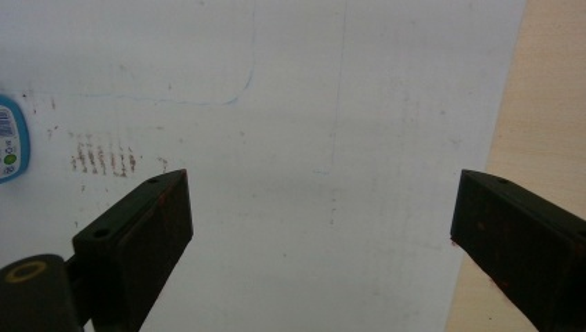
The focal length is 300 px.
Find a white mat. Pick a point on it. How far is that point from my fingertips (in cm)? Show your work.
Where the fingertips would meet: pixel (316, 183), depth ~ 11.2 cm
White mat: pixel (311, 104), depth ~ 22.1 cm
Ahead = object depth - fingertip depth = 22.1 - 11.2 = 10.9 cm
Right of the fingertips ~ 0.5 cm
Down from the fingertips ~ -5.1 cm
Total distance = sqrt(ahead**2 + right**2 + down**2) = sqrt(10.9**2 + 0.5**2 + (-5.1)**2) = 12.0 cm
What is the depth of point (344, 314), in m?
0.261
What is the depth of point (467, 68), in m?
0.199
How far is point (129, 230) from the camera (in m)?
0.065
